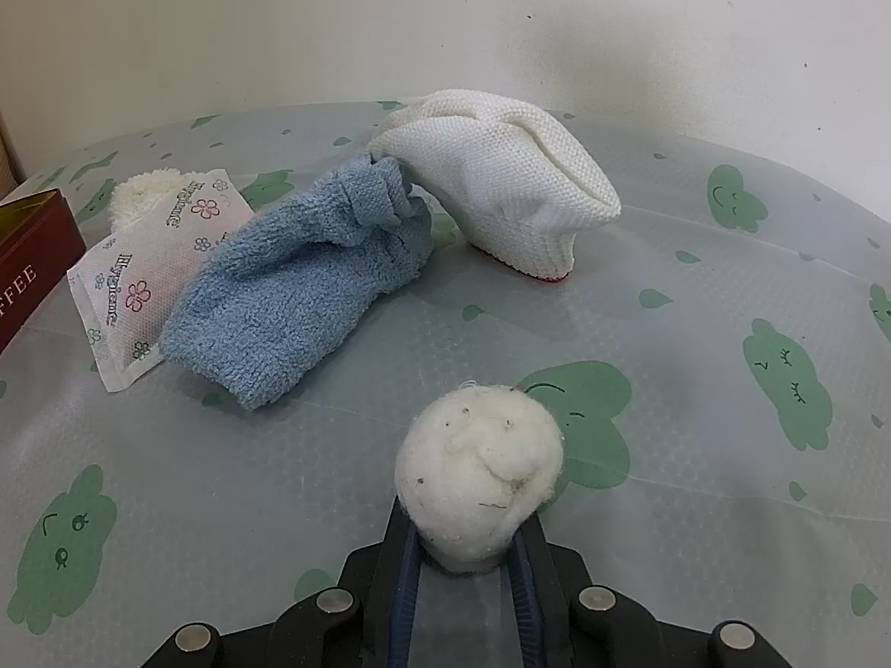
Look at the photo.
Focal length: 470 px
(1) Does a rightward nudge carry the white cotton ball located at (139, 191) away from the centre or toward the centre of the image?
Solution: toward the centre
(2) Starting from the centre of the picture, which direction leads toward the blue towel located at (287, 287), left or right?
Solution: left
